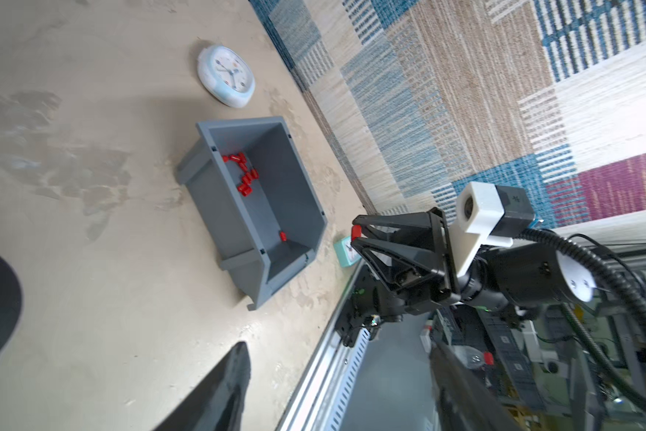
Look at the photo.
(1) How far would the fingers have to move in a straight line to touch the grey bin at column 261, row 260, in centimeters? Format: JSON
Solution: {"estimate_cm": 25.3}
